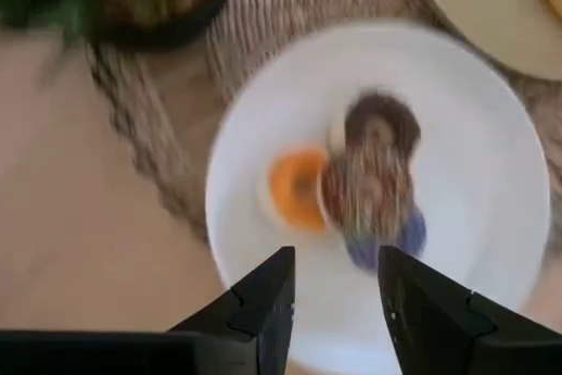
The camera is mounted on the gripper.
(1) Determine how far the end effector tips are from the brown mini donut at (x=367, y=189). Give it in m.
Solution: 0.067 m
